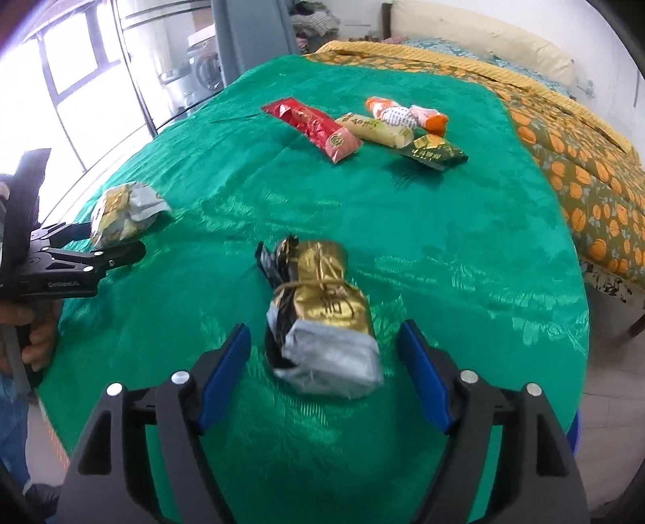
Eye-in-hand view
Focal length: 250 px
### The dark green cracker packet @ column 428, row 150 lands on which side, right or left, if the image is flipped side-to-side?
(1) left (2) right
1

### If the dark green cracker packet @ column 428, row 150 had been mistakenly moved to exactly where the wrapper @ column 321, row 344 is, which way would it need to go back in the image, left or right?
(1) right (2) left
1

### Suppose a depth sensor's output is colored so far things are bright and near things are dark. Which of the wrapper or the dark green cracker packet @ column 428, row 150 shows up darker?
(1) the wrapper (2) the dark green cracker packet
1

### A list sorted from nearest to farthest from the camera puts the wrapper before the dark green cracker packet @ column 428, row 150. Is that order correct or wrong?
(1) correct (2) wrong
1

